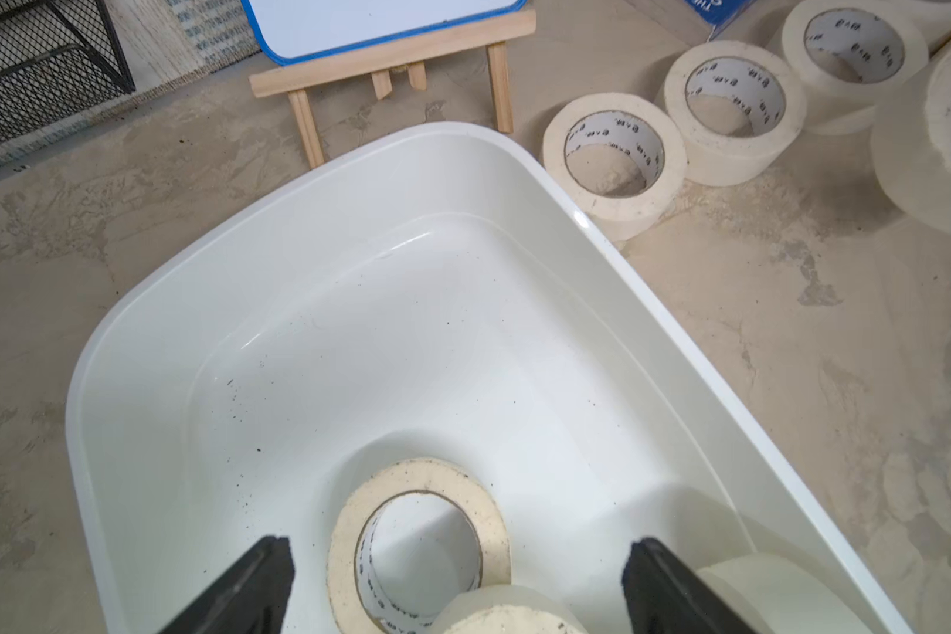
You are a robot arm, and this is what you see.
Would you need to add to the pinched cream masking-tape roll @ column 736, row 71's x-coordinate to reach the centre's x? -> No
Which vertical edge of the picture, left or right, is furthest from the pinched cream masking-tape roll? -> Left
